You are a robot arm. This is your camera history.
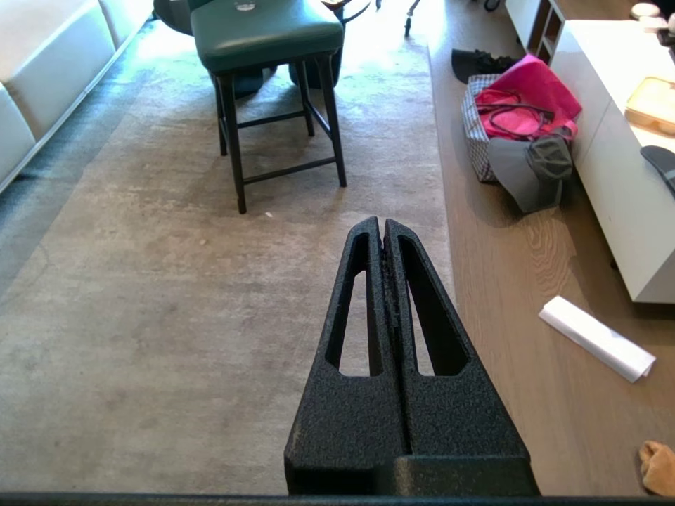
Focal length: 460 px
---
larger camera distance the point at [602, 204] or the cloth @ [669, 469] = the point at [602, 204]
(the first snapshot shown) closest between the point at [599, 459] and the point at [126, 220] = the point at [599, 459]
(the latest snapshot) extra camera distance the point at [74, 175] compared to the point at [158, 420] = 0.7 meters
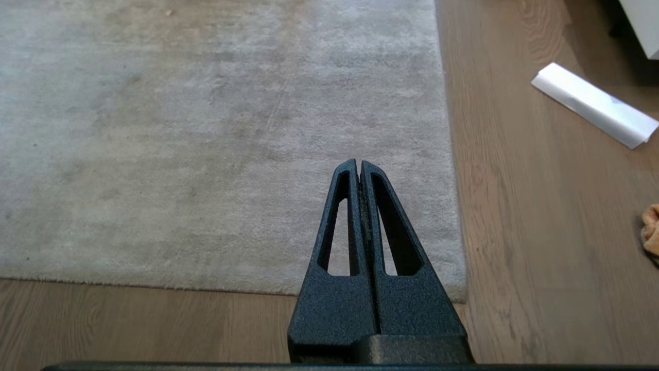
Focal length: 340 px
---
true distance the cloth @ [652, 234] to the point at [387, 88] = 0.7 meters
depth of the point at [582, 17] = 1.0 meters
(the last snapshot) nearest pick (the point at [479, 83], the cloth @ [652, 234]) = the cloth @ [652, 234]
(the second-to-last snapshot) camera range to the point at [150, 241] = 1.6 meters
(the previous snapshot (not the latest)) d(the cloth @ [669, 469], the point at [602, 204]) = 0.8 meters
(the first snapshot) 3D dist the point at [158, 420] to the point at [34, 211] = 1.1 meters
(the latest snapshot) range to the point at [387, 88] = 0.9 meters
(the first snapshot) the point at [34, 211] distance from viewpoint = 1.7 meters
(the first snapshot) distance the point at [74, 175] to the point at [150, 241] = 0.6 meters
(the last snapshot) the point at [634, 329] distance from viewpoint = 0.7 meters
